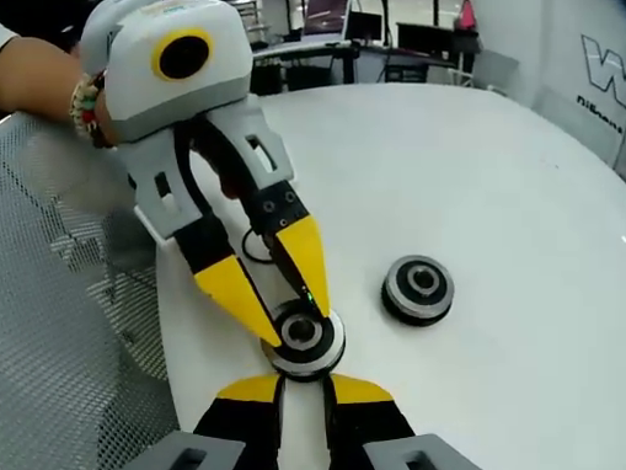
Q: How far from the camera would you say pixel (165, 150) is? Answer in centimetres. Just the number.
A: 11.2
Q: How far from the camera would you say pixel (234, 78) is? Answer in centimetres. Just the number.
A: 10.9
Q: How far from the camera would you say the wheel at (418, 288) is? Answer in centimetres. Just the number.
A: 13.3
Q: How far from the camera would you say pixel (192, 213) is? Answer in centimetres. Just the number.
A: 11.0
Q: How far from the camera would you say pixel (364, 71) is? Answer in centimetres. Just the number.
A: 179.5
